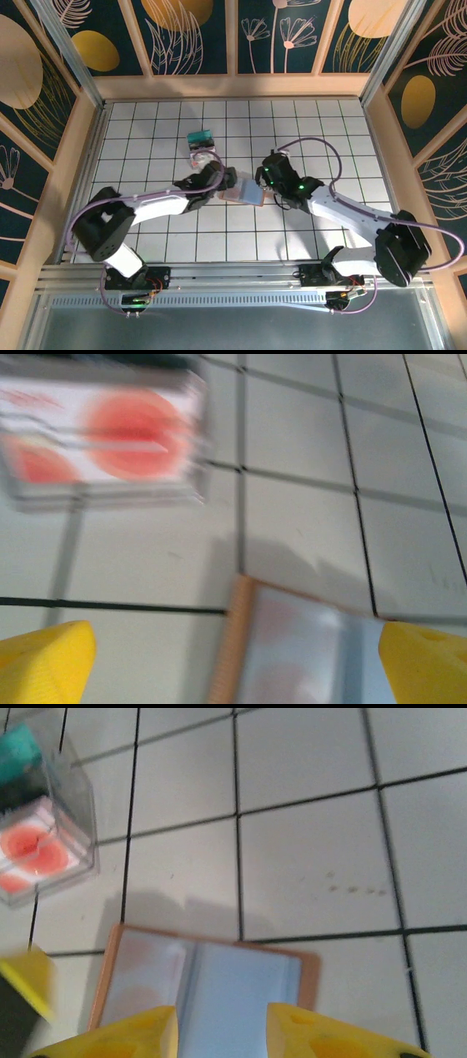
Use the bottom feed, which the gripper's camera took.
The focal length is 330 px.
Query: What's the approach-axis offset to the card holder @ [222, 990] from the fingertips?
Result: In the gripper's forward direction, the gap from the tips to the card holder @ [222, 990] measures 10.0 centimetres.
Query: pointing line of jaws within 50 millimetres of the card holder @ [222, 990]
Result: No.
